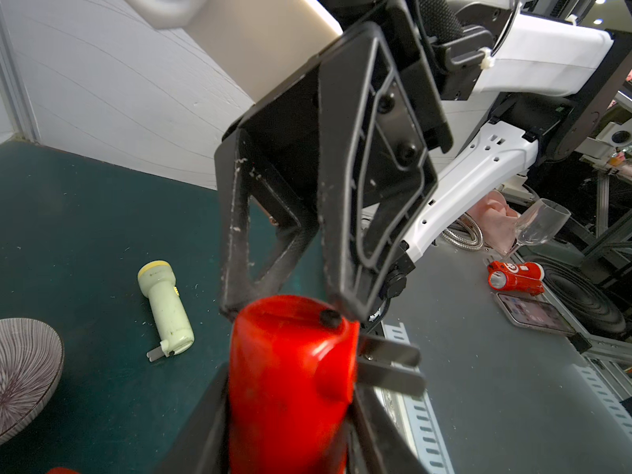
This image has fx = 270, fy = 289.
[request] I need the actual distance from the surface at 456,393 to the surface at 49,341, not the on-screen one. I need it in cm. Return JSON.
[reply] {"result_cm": 51.6}
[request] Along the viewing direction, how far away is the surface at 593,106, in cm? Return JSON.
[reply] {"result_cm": 33.8}
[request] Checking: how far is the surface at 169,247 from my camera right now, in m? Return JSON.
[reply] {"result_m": 0.437}
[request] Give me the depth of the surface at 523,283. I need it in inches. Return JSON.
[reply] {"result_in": 25.6}
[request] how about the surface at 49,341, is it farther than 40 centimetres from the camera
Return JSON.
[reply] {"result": false}
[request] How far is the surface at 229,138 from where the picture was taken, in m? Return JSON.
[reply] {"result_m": 0.120}
